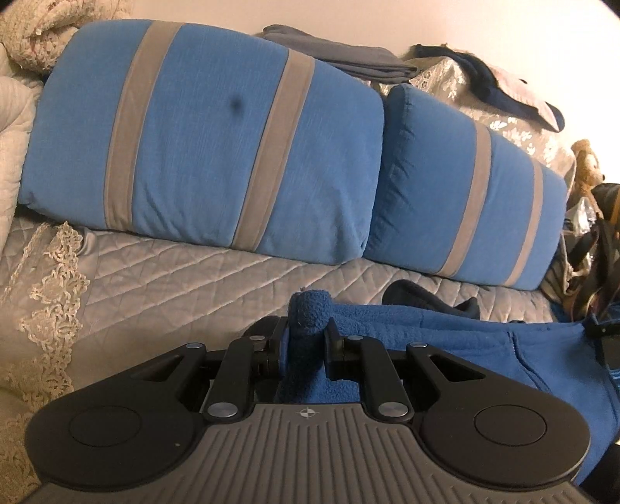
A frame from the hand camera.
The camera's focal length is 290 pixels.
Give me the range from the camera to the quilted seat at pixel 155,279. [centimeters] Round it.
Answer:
35 cm
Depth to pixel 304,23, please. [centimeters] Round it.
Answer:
55 cm
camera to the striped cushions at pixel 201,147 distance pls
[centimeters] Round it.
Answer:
34 cm
